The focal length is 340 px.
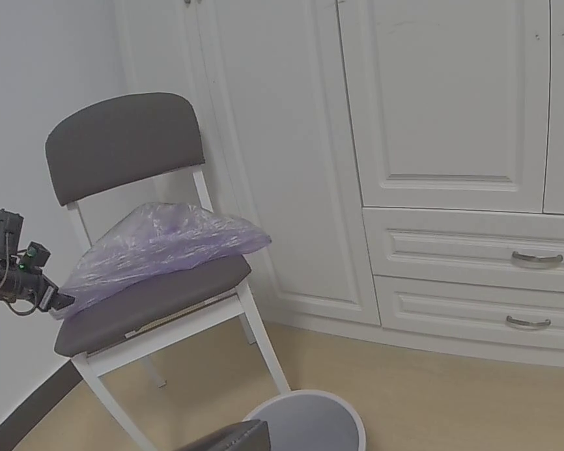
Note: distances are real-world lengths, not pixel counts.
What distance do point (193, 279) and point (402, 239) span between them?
451 millimetres

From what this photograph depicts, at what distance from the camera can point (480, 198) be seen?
591mm

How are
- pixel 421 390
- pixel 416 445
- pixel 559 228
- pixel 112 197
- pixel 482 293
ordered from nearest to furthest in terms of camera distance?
pixel 559 228
pixel 416 445
pixel 482 293
pixel 421 390
pixel 112 197

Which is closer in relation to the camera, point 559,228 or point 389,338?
point 559,228

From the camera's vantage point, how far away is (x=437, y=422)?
0.637 meters

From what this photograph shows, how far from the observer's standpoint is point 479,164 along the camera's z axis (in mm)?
569

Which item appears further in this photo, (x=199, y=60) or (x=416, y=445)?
(x=199, y=60)

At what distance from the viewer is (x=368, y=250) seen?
2.656 feet

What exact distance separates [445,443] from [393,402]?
17.4cm

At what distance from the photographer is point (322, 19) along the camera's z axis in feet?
2.137

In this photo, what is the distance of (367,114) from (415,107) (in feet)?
0.337

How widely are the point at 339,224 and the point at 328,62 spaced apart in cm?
37.4

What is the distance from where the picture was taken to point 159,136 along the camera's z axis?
876 mm

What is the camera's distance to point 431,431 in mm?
622

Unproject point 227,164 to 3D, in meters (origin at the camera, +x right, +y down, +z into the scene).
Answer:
(-0.153, -0.167, 0.978)

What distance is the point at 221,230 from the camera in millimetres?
740

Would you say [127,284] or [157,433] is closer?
[127,284]

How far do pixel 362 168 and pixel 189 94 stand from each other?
1.799 ft

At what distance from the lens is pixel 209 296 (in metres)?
0.623

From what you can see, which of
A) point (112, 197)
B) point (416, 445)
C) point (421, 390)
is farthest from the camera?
point (112, 197)

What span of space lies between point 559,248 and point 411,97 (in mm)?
431

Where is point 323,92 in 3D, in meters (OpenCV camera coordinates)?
(0.076, -0.285, 0.714)

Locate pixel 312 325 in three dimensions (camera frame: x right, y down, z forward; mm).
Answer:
(87, 320, 1077)
